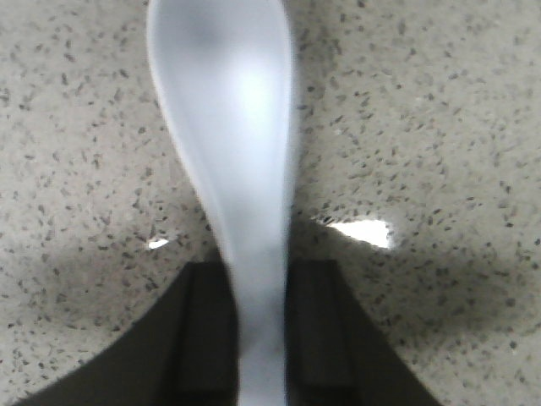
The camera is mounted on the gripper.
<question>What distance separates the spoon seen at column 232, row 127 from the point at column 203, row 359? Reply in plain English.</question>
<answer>My estimate is 6 cm.</answer>
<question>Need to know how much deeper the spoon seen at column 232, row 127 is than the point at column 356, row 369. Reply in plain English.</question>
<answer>I'd say 4 cm.</answer>
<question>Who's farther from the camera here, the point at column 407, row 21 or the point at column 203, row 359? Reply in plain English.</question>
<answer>That's the point at column 407, row 21.</answer>
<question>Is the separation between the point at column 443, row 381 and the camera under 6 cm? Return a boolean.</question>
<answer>false</answer>
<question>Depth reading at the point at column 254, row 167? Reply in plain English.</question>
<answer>Maybe 11 cm.</answer>
